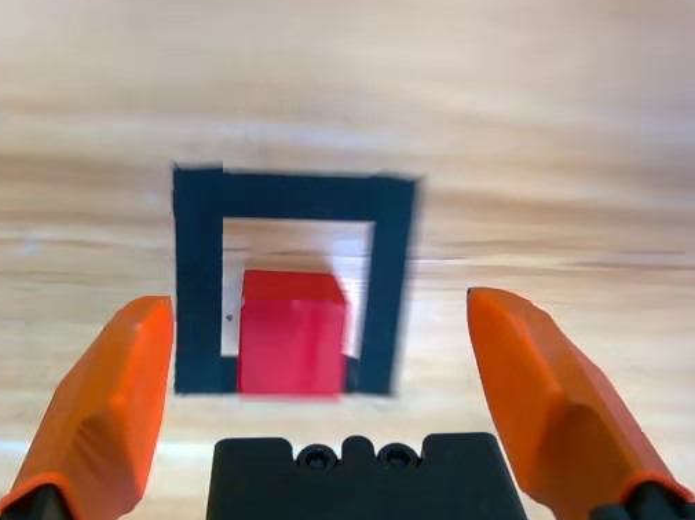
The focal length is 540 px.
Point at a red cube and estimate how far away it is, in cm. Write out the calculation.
Location: (293, 311)
Opposite edges: (240, 331), (343, 336)
Size in the image = √((343 − 240)² + (336 − 331)²) = 103 px
Real size ≈ 3.9 cm
Distance from the camera = focal length × real size / size in the image = 540 × 3.9 / 103 = 20.4 cm
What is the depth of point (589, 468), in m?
0.090
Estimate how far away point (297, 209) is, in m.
0.227
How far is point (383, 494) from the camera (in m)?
0.069
